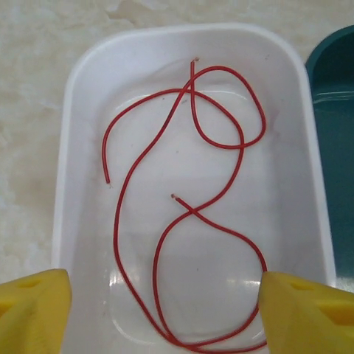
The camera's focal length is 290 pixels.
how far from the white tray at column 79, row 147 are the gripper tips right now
Approx. 6 inches.
